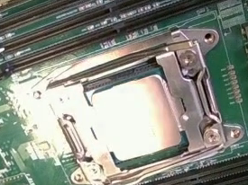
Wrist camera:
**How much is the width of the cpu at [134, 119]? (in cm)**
4.3 cm

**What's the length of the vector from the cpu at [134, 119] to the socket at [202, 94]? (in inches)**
1.5 in

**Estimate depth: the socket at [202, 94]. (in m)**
0.184 m

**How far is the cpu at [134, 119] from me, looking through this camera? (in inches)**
7.4 in

